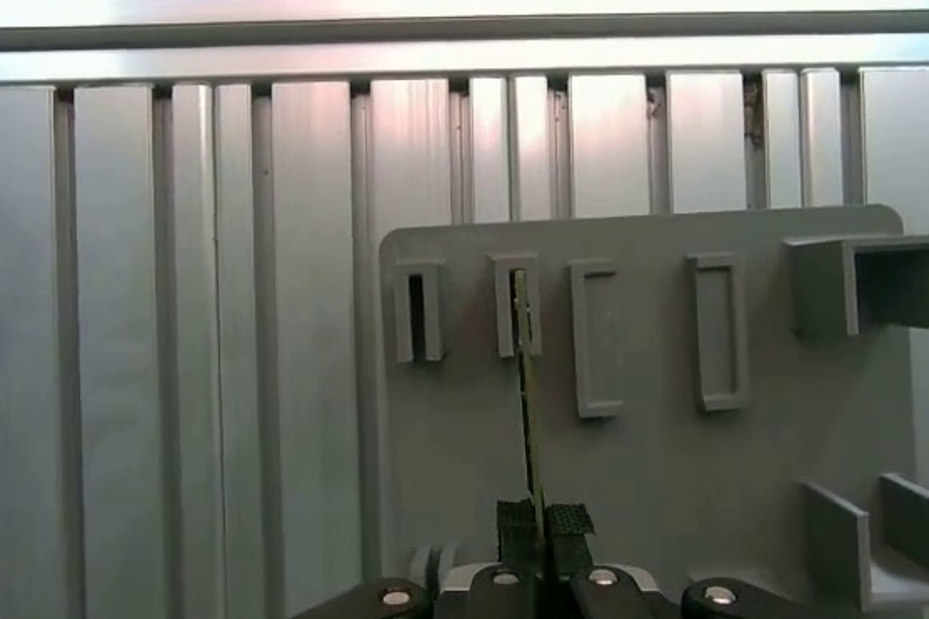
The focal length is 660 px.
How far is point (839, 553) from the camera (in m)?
0.231
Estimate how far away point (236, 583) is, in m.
0.262
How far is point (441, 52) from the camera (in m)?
0.265
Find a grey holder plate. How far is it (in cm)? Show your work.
Position in the image: (728, 442)
Endpoints: (389, 424), (911, 406)
Span in pixels = sqrt((911 - 389)**2 + (424 - 406)**2) = 522 px
Real span ~ 20.6 cm
Depth = focal length * real span / span in pixels = 660 * 20.6 / 522 = 26.0 cm
